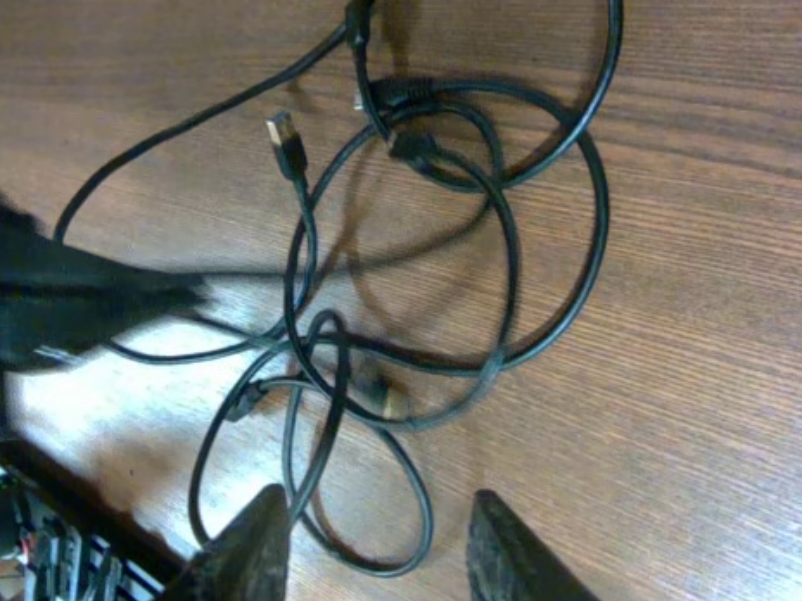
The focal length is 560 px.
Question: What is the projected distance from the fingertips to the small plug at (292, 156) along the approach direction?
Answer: Ignoring sideways offset, the small plug at (292, 156) is ahead of the fingertips along the gripper's pointing direction by 9.1 inches.

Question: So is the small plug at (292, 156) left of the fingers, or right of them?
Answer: The lateral correction needed for the small plug at (292, 156) is to the left.

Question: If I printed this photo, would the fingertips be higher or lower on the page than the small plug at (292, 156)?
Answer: In the photo, the fingertips appear lower than the small plug at (292, 156).

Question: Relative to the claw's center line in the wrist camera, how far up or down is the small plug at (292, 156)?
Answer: Looking through the wrist camera, the vertical separation between the gripper's forward line and the small plug at (292, 156) is 0.9 inches up.

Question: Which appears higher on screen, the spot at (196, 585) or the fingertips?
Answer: The fingertips are higher in the shot.

